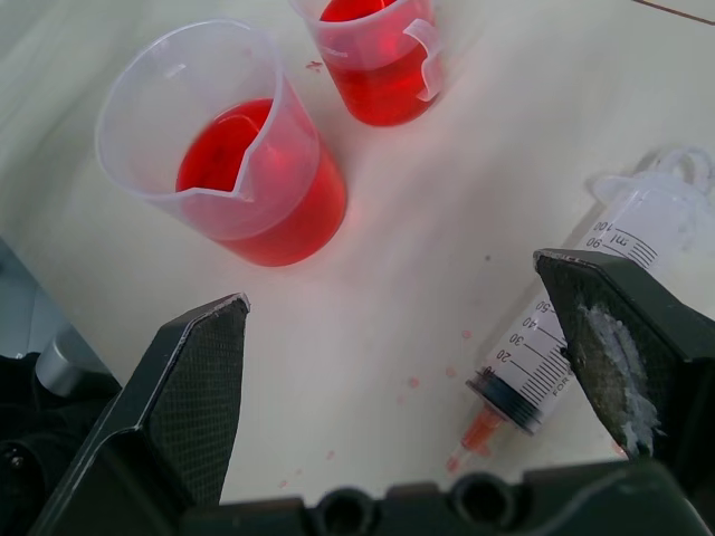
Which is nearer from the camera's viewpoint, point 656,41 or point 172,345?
point 172,345

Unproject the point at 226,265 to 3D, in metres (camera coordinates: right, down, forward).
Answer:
(-0.076, -0.002, 0.267)

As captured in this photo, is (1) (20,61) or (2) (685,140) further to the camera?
(1) (20,61)

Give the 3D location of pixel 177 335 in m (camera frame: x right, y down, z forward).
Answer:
(-0.029, 0.011, 0.074)

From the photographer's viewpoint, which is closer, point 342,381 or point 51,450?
point 342,381

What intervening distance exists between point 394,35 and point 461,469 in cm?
20.0

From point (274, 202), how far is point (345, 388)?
99 millimetres

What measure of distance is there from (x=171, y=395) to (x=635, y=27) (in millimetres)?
308

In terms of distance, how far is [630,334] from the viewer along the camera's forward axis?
0.223 feet

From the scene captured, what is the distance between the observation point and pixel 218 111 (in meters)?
0.240

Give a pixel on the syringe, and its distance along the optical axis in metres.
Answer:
(534, 355), 0.196 metres

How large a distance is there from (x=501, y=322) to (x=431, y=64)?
137 millimetres

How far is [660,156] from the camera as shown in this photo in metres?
0.220

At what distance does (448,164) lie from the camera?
9.94 inches

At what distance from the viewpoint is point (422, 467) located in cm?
20.3

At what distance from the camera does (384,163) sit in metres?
0.262

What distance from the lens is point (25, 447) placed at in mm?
289

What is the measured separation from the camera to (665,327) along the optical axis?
2.45 inches
